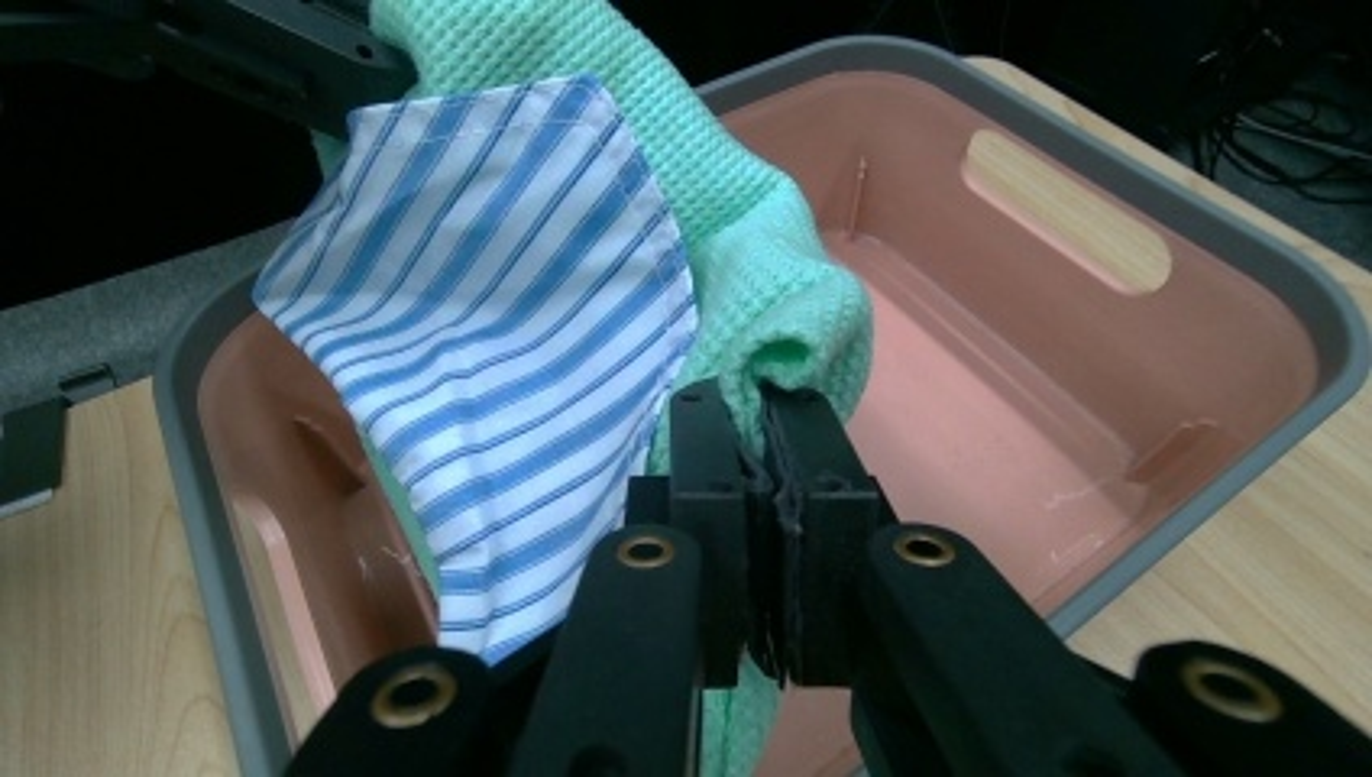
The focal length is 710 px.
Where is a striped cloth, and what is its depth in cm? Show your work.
Position in the image: (474, 283)
Endpoints: (359, 423), (680, 248)
Span in pixels = √((680 − 359)² + (423 − 248)²) = 366 px
Physical span ≈ 6.5 cm
Distance = focal length × physical span ÷ span in pixels = 710 × 6.5 ÷ 366 = 12.6 cm
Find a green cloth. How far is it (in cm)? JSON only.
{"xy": [784, 309], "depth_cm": 10.0}
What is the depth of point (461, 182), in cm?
13.0
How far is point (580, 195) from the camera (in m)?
0.126
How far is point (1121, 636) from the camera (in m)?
0.217
